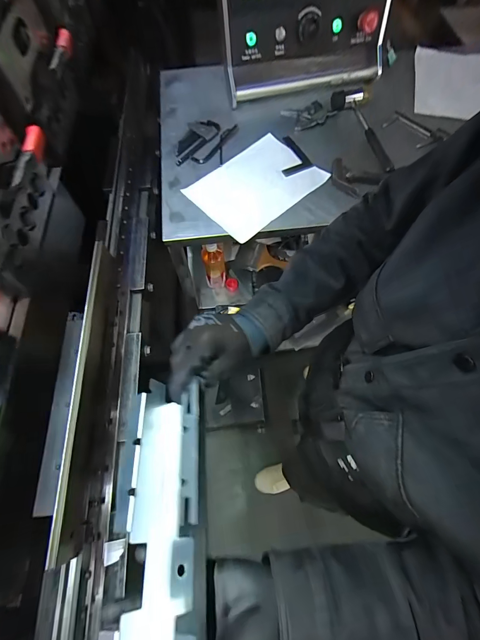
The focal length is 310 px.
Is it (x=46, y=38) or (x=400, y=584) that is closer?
(x=400, y=584)

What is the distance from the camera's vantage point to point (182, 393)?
347mm

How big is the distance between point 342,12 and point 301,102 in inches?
7.96

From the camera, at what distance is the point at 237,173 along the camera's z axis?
0.774m

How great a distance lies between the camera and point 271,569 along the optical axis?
1.031 ft

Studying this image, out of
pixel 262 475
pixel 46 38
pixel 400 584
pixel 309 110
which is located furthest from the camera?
pixel 262 475

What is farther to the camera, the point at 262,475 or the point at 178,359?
the point at 262,475

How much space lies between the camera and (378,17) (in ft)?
2.558

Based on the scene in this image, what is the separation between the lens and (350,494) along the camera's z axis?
1.577 feet

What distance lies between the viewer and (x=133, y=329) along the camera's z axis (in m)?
0.639

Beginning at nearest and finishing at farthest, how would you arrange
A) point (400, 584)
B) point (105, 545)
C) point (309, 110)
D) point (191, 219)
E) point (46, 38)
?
point (400, 584) → point (46, 38) → point (105, 545) → point (191, 219) → point (309, 110)

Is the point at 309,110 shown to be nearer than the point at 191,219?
No

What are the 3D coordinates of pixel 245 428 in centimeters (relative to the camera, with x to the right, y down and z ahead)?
(2.5, 51.4, 146.0)

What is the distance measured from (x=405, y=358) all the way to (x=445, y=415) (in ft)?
0.182

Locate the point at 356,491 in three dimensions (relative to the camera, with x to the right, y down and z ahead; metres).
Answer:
(0.173, 0.255, 0.459)

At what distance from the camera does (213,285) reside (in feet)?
3.307

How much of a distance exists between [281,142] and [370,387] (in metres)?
0.695

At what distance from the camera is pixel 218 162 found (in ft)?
2.612

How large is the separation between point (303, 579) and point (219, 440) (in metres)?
1.173

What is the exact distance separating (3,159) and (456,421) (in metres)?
0.468

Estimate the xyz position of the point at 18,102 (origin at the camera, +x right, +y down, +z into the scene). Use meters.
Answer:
(-0.243, -0.238, 0.336)

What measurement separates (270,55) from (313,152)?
10.36 inches

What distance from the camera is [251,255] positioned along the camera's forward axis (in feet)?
3.369
